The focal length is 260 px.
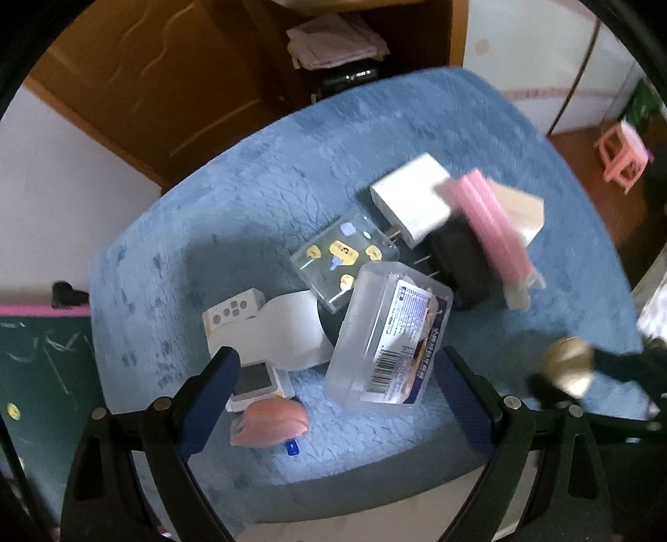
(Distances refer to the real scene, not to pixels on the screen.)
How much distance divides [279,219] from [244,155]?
10.1 centimetres

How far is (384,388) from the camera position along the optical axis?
13.1 centimetres

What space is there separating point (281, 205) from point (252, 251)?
1.91 inches

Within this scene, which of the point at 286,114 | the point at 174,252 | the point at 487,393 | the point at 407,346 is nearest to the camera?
the point at 487,393

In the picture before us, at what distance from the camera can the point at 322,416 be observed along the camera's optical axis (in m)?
0.175

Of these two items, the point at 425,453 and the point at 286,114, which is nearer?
the point at 425,453

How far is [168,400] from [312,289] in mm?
115

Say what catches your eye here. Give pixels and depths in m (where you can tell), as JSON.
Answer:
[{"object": "long pink ribbed clip", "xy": [490, 226], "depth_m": 0.142}, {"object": "black block", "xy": [461, 266], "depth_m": 0.156}, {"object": "cream rectangular box", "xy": [518, 212], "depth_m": 0.153}, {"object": "brown wooden cabinet", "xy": [138, 84]}, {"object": "white charger block", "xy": [410, 200], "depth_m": 0.167}]

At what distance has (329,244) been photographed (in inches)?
6.57

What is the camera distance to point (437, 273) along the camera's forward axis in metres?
0.169

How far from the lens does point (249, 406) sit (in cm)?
15.7

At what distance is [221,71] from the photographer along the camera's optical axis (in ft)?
2.353

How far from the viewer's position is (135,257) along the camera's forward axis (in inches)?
10.07

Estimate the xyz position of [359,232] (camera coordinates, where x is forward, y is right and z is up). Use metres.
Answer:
(0.170, 0.017, 0.031)

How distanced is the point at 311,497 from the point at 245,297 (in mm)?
182

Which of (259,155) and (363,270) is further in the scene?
(259,155)

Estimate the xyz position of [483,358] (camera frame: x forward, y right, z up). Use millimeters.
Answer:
(159, 109, -59)

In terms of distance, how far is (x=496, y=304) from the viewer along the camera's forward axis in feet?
0.541
